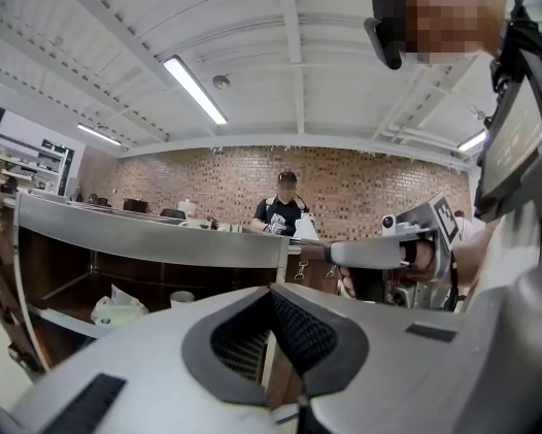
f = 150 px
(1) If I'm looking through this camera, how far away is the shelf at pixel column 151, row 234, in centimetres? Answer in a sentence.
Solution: The shelf at pixel column 151, row 234 lies at roughly 23.5 centimetres from the camera.
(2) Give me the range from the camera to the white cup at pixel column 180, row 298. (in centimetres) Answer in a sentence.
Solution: Looking through the camera, the white cup at pixel column 180, row 298 is about 38.5 centimetres away.
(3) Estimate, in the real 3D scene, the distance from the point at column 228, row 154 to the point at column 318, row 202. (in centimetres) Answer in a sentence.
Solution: A straight line from the point at column 228, row 154 to the point at column 318, row 202 would be 161.6 centimetres long.
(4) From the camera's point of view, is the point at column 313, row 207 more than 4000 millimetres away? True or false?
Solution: false
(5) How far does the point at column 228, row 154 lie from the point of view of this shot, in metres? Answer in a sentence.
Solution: In this image, the depth of the point at column 228, row 154 is roughly 2.364 metres.
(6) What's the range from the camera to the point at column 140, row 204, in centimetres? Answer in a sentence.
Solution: In this image, the depth of the point at column 140, row 204 is roughly 235.9 centimetres.
